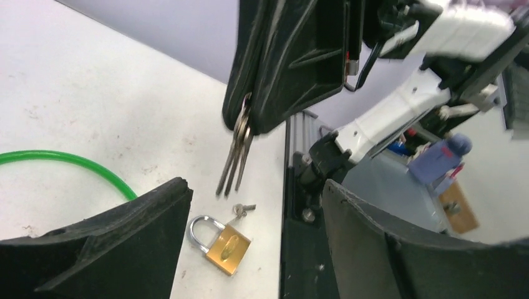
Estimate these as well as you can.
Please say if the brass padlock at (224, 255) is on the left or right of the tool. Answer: left
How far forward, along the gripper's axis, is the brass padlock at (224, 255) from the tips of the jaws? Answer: 6.0 centimeters
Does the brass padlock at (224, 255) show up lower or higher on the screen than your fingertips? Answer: lower
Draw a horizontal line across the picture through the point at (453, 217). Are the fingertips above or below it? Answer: above
